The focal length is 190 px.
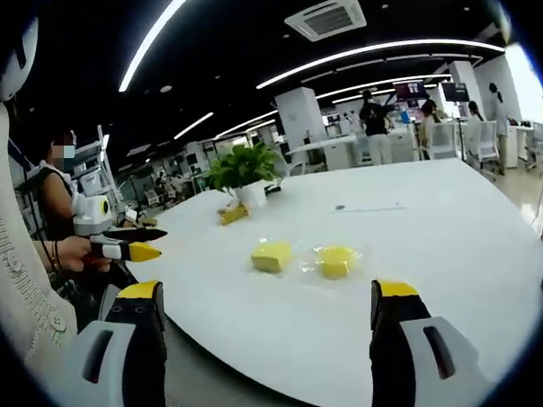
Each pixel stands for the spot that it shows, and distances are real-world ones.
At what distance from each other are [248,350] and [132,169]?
6869 mm

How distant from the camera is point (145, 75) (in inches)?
76.38

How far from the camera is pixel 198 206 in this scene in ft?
4.70

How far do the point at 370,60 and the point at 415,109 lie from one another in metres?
2.60

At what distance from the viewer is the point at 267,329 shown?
0.28m

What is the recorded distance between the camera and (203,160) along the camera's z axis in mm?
5803

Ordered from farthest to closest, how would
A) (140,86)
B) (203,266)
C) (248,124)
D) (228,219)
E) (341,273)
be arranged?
(248,124), (140,86), (228,219), (203,266), (341,273)

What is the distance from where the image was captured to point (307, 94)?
526.6 cm

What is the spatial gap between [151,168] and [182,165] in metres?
1.17

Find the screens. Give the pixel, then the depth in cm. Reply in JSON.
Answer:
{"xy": [413, 91], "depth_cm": 211.3}

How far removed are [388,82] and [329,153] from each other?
4347mm

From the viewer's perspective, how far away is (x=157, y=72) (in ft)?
6.73

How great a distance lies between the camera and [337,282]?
1.134 ft

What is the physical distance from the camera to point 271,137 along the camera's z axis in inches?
224.16

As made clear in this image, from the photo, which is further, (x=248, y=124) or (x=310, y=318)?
(x=248, y=124)

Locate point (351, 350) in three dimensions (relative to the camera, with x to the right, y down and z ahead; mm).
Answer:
(118, 215, 195)

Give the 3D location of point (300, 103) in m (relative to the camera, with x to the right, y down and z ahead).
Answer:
(0.919, -3.088, 5.263)

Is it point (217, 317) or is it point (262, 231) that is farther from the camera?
point (262, 231)
